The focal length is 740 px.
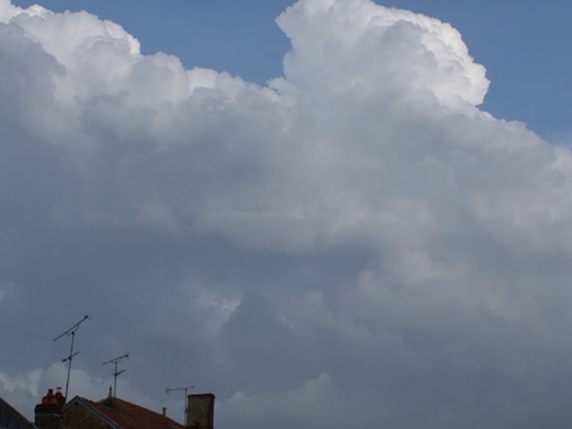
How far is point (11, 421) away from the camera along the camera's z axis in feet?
81.5

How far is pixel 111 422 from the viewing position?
34.7 meters

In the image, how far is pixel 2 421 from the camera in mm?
24006

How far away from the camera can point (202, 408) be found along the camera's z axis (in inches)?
1725

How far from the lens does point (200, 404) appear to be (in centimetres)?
4396

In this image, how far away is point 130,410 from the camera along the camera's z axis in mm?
41318

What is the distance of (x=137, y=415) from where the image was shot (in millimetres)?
40973
